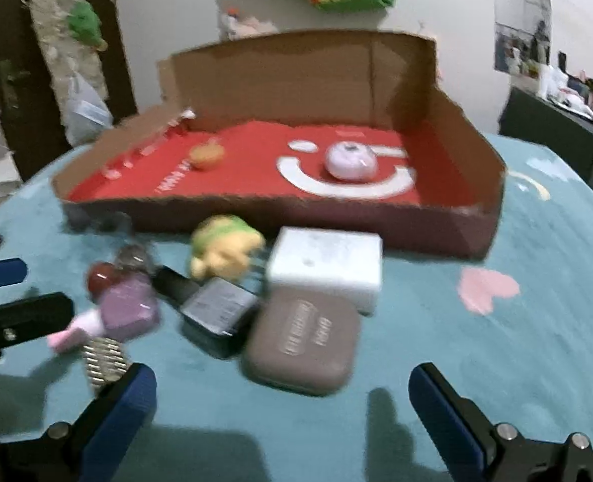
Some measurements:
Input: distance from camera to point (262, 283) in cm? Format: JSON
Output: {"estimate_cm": 18.2}
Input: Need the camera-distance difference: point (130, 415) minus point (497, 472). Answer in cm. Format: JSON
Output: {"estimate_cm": 3.1}
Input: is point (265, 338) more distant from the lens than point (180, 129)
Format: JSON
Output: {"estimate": false}
